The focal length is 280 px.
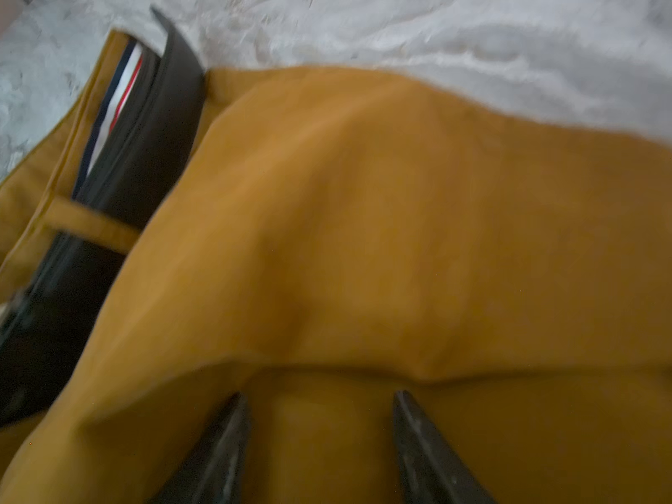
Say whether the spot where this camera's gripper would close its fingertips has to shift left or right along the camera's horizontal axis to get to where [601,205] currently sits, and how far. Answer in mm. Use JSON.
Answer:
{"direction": "right", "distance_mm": 121}

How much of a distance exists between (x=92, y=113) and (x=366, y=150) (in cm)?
16.8

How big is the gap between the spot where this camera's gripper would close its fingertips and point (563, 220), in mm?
124

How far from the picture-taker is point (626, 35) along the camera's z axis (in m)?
0.177

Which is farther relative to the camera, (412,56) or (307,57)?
(307,57)

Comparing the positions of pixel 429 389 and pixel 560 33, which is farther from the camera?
pixel 560 33

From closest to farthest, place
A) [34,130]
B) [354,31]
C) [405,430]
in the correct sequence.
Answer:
[405,430] < [354,31] < [34,130]

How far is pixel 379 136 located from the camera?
124 mm

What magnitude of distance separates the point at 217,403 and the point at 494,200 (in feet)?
0.443

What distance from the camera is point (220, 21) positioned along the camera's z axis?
0.910ft

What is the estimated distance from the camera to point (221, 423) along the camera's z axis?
0.077 m

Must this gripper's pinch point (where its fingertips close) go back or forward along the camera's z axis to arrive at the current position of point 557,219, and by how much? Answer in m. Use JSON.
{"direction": "forward", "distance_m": 0.032}

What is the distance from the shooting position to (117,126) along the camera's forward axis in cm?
15.5

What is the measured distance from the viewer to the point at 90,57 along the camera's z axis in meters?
0.315

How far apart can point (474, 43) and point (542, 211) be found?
137 millimetres

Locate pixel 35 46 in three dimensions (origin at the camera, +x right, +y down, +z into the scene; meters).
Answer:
(-0.411, -0.262, 0.360)

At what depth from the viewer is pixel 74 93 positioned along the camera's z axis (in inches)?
11.71

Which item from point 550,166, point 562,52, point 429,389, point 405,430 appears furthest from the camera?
point 562,52

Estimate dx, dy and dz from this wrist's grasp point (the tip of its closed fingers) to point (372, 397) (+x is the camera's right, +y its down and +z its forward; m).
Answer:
(0.017, 0.001, 0.010)

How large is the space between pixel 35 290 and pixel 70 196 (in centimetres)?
5.0

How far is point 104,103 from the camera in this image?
162 mm

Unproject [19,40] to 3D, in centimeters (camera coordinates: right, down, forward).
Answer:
(-45.9, -28.7, 38.1)

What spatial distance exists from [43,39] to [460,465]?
61.0 centimetres

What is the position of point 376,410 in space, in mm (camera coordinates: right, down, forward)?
(14, 54, 103)

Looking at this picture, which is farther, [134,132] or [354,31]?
[354,31]

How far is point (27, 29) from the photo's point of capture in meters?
0.387

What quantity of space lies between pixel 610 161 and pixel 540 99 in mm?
57
